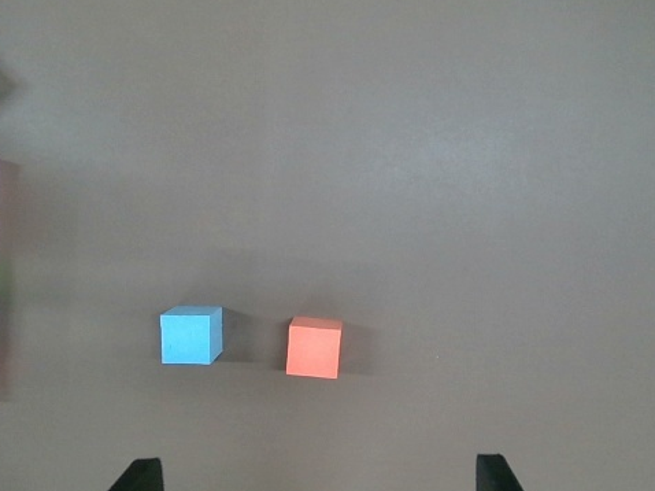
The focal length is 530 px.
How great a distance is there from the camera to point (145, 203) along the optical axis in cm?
68.6

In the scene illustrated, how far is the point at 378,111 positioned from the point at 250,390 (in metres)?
0.394

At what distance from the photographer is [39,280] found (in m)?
0.699

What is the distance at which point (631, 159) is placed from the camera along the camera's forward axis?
0.651m

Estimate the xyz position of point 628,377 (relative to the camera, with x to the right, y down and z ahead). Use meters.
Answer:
(0.397, 0.174, 0.668)

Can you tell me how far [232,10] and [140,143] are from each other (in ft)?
0.652

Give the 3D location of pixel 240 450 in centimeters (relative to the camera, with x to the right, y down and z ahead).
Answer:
(-11.6, 27.4, 70.1)

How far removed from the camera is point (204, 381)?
697 millimetres

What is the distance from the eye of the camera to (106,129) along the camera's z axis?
2.240 feet

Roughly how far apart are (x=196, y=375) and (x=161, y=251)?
16.7 cm

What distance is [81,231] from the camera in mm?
692

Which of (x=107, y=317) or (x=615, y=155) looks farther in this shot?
(x=107, y=317)

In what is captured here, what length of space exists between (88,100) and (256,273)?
299 mm

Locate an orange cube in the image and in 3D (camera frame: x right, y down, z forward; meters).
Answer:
(313, 349), at (-0.017, 0.123, 0.627)

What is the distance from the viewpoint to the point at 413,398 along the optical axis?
2.248ft

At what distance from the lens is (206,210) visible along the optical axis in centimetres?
68.3
